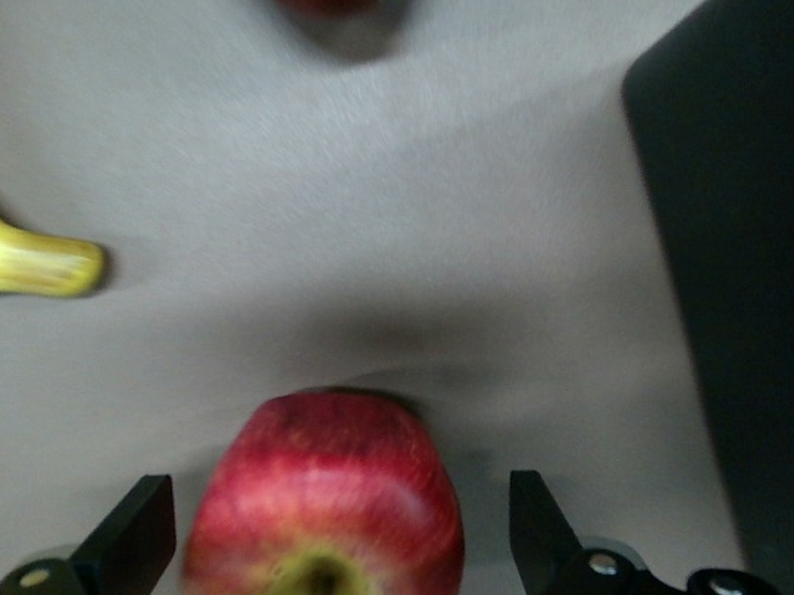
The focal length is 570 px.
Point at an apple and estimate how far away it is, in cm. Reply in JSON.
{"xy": [325, 514], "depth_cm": 11.6}
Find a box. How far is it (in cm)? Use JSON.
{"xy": [775, 279], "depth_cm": 12.0}
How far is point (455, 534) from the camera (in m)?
0.128
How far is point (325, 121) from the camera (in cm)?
16.7
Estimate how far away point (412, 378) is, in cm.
17.6
